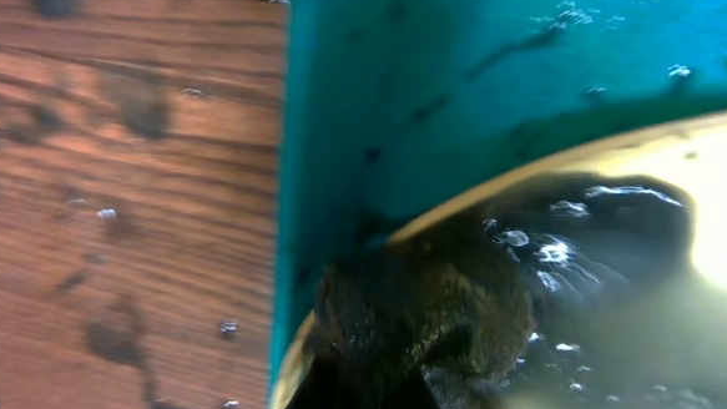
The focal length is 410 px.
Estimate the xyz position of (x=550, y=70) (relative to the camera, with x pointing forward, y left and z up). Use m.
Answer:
(0.075, -0.034, 0.025)

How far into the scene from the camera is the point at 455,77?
0.256 feet

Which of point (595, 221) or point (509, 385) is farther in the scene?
point (509, 385)

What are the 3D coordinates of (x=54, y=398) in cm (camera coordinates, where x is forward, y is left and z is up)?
(15.0, 11.7, -7.4)

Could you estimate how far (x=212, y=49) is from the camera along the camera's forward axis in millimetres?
86

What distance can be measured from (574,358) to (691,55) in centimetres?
6.9

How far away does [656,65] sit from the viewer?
2.78 inches

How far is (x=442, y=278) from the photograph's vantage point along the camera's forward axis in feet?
0.294

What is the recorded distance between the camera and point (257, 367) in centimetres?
12.1

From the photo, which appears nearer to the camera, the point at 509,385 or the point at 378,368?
the point at 378,368

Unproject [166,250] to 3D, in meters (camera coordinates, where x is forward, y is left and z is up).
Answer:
(0.110, 0.054, -0.013)

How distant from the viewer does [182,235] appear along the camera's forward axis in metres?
0.107

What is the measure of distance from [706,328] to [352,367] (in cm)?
7.8

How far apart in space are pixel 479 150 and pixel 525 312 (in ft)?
0.133

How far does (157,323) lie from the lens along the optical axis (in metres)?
0.123

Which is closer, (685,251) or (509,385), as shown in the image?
(685,251)

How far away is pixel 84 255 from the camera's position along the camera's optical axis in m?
0.117

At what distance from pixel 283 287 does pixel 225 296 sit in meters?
0.019

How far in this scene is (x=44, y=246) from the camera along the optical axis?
119 mm

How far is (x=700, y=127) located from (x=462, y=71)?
0.044 m
